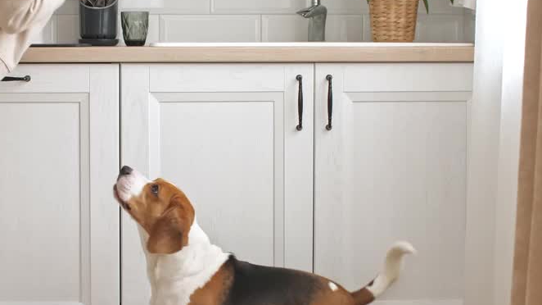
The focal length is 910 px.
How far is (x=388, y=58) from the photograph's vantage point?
2.43 m

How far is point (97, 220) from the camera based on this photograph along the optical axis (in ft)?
7.84

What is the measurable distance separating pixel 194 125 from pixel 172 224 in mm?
365

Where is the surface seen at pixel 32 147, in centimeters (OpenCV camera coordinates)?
(-63, -1, 237)

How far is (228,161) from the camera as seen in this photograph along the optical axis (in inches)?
95.3

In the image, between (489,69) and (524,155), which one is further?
(489,69)

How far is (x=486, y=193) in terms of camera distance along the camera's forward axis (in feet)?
7.44

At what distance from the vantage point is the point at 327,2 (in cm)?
302

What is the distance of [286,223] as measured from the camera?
96.3 inches

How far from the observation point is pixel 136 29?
255 centimetres

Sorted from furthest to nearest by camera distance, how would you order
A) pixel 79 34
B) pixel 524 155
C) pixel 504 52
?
pixel 79 34 → pixel 504 52 → pixel 524 155

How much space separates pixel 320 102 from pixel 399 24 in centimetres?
50

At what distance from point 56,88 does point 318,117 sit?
69cm

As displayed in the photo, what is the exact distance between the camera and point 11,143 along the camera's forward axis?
236 centimetres

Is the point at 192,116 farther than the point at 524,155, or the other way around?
the point at 192,116

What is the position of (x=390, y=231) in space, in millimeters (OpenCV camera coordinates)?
(316, 211, 2475)

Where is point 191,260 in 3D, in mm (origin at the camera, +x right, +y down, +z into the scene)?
(-191, 258, 2182)

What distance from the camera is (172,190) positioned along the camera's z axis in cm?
216

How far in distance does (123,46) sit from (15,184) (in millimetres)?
462

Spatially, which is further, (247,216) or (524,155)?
(247,216)

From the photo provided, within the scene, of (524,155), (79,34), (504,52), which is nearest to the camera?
(524,155)

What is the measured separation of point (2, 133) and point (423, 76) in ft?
3.66

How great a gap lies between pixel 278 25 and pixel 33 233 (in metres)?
1.10
